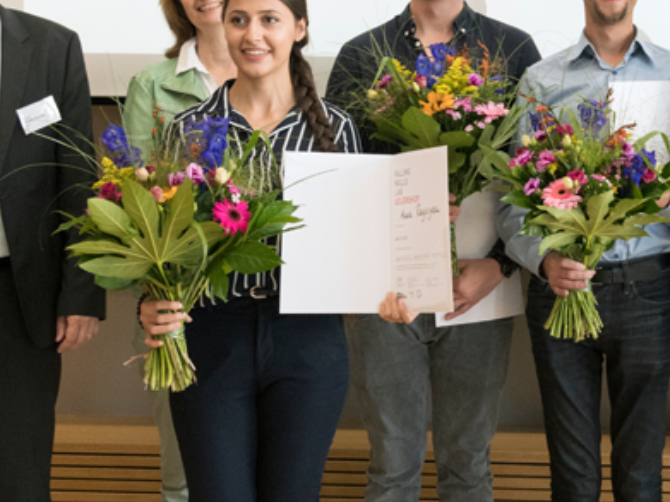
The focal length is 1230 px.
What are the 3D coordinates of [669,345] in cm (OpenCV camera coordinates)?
(81, 23, 291)

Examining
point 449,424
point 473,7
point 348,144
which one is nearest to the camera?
point 348,144

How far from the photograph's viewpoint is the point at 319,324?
2627mm

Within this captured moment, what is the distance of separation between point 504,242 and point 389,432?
1.93 ft

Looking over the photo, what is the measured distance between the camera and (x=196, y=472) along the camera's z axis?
8.58 ft

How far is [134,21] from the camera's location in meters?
4.03

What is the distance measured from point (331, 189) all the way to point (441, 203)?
0.77 ft

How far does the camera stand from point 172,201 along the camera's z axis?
245 centimetres

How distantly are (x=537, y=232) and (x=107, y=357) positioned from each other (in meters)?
2.13

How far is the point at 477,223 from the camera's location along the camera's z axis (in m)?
2.93

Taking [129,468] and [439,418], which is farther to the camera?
[129,468]

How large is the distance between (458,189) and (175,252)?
721mm

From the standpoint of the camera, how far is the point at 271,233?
2.48 meters

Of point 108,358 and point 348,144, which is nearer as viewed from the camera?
point 348,144

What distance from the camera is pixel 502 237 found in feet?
9.74

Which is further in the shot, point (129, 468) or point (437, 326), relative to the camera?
point (129, 468)

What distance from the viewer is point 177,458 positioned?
3.27 metres

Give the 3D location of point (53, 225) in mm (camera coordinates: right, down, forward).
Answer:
(-677, -62, 3068)

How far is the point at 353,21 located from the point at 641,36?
3.88 feet

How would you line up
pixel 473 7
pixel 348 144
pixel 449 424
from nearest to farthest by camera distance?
pixel 348 144 < pixel 449 424 < pixel 473 7

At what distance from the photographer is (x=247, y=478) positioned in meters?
2.62

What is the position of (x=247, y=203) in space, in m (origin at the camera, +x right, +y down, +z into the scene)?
(-0.17, -0.09, 2.47)

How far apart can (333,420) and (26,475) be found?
3.00ft
